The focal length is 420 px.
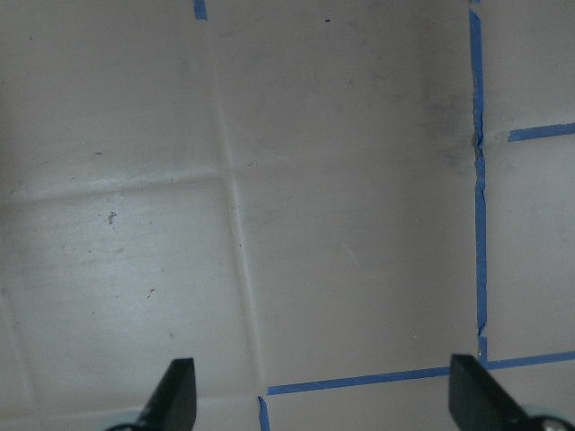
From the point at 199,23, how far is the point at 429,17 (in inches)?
8.07

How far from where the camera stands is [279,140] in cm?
39.6

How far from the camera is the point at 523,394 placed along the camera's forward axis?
0.458 metres

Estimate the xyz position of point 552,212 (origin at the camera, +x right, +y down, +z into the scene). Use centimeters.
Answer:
(26.1, -0.3, 41.2)

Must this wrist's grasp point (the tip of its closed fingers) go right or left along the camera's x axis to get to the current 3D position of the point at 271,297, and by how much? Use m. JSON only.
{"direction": "left", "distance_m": 0.030}

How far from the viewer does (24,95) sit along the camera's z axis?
386mm

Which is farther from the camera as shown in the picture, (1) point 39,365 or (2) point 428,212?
(1) point 39,365

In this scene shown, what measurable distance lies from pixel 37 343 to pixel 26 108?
0.244 metres

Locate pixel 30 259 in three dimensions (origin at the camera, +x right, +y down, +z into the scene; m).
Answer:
(-0.261, 0.044, 0.421)

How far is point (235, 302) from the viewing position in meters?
0.433

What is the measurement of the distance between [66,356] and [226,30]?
0.373m

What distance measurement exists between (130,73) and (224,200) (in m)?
0.144

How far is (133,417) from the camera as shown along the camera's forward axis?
46.3cm

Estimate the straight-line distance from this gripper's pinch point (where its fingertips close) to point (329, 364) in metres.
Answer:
0.308

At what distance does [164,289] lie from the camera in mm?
430

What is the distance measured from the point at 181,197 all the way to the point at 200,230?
0.038 metres

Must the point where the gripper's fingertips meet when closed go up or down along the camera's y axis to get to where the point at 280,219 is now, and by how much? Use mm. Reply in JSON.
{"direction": "up", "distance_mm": 54}

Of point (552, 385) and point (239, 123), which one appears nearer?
point (239, 123)

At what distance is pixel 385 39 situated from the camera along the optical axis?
0.376m

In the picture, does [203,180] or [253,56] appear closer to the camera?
[253,56]

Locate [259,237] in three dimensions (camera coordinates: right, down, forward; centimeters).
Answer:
(-3.0, 2.2, 41.8)

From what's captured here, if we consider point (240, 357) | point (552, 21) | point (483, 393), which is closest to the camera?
point (483, 393)

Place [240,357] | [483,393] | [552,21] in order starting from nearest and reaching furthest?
1. [483,393]
2. [552,21]
3. [240,357]

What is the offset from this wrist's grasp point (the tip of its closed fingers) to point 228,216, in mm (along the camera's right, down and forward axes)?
(-72, -56, 253)

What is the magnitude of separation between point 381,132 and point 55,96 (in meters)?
0.305

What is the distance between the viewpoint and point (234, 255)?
42.2 cm

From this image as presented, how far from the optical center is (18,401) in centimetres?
45.8
